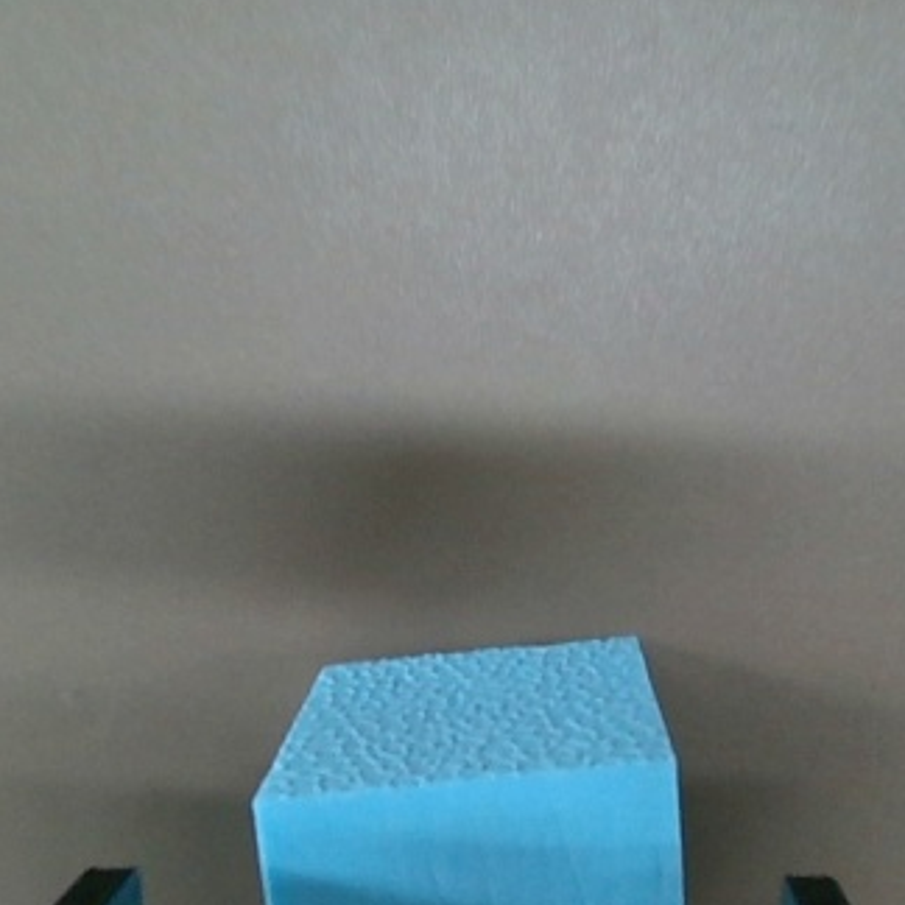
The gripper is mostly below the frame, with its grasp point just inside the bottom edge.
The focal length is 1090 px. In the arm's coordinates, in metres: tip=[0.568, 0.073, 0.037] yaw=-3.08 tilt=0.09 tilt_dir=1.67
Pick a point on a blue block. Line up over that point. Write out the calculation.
Blue block: at (465, 811)
Where the gripper would land: (465, 896)
Error right in the picture ≈ 0.001 m
Error up in the picture ≈ 0.019 m
Picture right, in the arm's axes = (cos(yaw), sin(yaw)) = (cos(-3.08), sin(-3.08)) = (-0.998, -0.062)
Picture up, in the arm's axes = (-sin(yaw), cos(yaw)) = (0.062, -0.998)
Move = error right × picture right + error up × picture up = 0.001 × (-0.998, -0.062) + 0.019 × (0.062, -0.998) = (0.000, -0.019) m
Target = tip + move = (0.568, 0.073) + (0.000, -0.019) = (0.568, 0.054) m
Length of the move = √(0.000² + (-0.019)²) = 0.019 m
Lined up already (within 0.02 m)? 0.019 < 0.02, so yes
